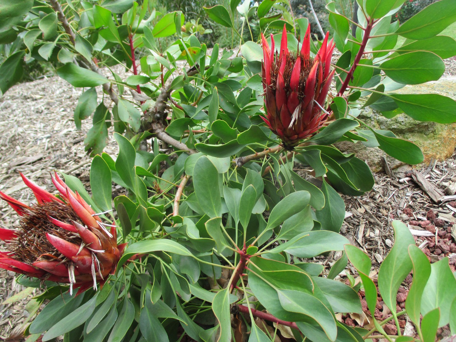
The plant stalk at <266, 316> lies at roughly 0.375 m from the camera.
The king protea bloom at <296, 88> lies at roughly 0.340 m from the camera.
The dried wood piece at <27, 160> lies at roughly 0.932 m from the camera.
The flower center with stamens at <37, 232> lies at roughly 0.316 m from the camera.
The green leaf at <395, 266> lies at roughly 0.316 m from the camera.
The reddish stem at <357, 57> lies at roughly 0.407 m from the camera.
